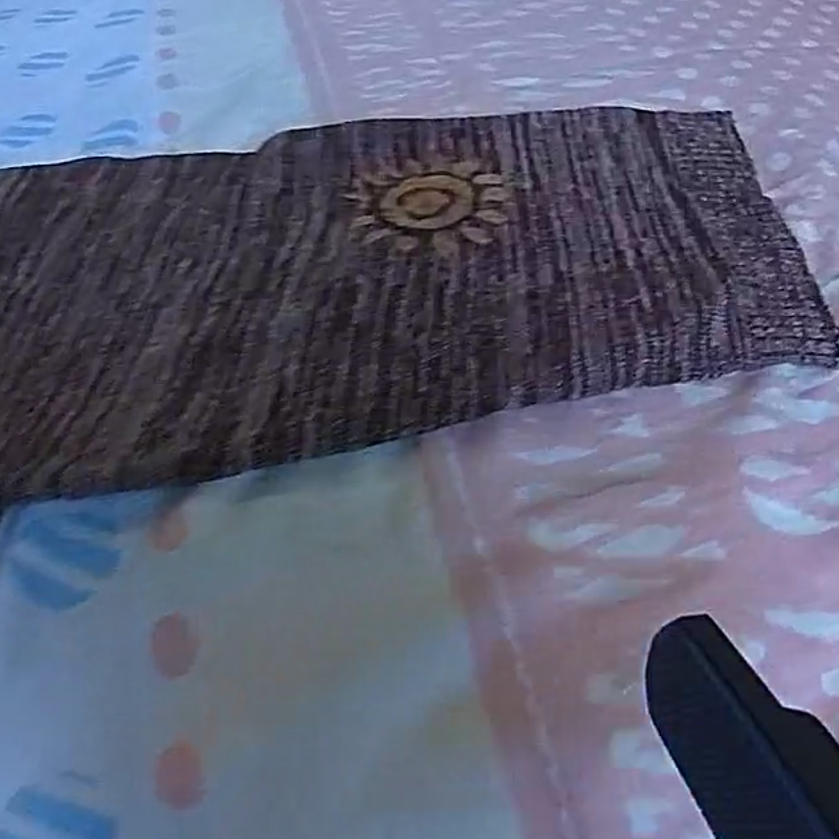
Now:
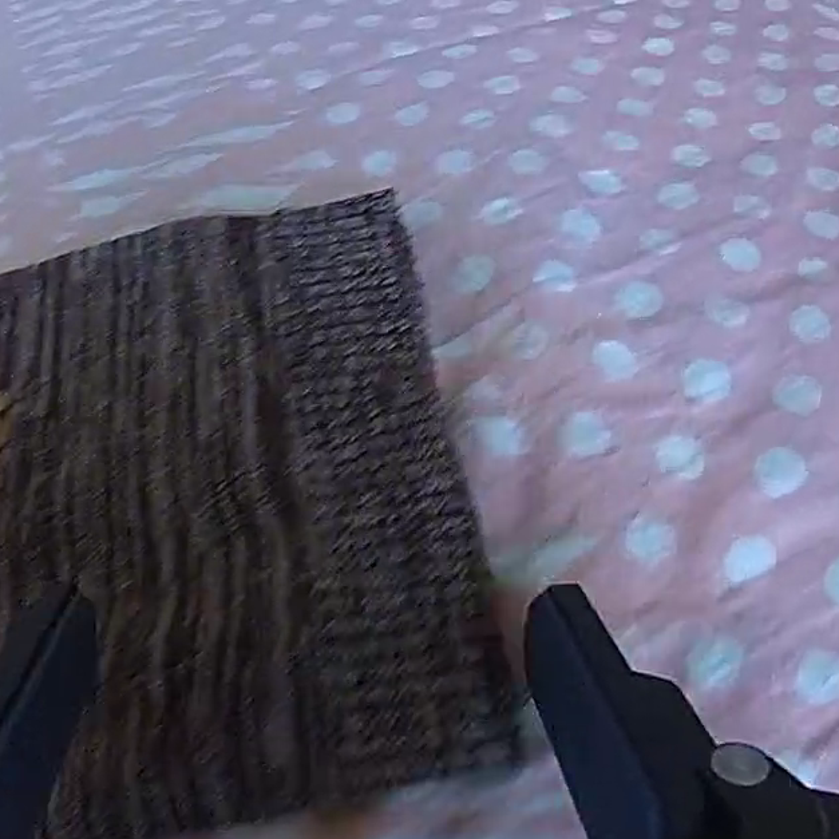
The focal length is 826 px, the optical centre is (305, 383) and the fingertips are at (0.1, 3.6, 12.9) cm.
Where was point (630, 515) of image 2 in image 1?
out of view
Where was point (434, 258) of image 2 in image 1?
[755, 150]
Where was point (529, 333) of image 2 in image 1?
[815, 189]
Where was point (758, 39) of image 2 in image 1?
out of view
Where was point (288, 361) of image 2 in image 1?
[686, 180]
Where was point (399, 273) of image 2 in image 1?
[741, 150]
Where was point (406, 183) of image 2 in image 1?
[734, 112]
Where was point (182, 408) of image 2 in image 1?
[625, 193]
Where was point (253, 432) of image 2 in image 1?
[673, 206]
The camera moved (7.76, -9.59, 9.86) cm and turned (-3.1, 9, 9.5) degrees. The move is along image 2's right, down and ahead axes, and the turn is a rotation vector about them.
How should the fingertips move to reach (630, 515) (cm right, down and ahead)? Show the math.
Match in image 1: out of view, so can't triangulate
Depth by eye ≈ 13.7 cm
Right of the camera ≈ 5.8 cm
Down from the camera ≈ 2.3 cm
From the fingertips = (right, down, depth) - fingertips = (5.8, 2.3, 13.7) - (0.1, 3.6, 12.9) = (5.7, -1.3, 0.8) cm
If I closed now, would that point be between the fingertips? no
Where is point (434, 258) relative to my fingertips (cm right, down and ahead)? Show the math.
Match in image 1: (755, 150)
Lens distortion: too large to triangulate
Depth by eye ≈ 18.1 cm
Right of the camera = (x - centre x) * depth / focal length = (434 - 305) * 18.1 / 826 = 2.8 cm
Down from the camera = (y - centre y) * depth / focal length = (258 - 383) * 18.1 / 826 = -2.7 cm
From the fingertips = (right, down, depth) - fingertips = (2.8, -2.7, 18.1) - (0.1, 3.6, 12.9) = (2.7, -6.3, 5.2) cm
If I closed now, would that point be between the fingertips? no
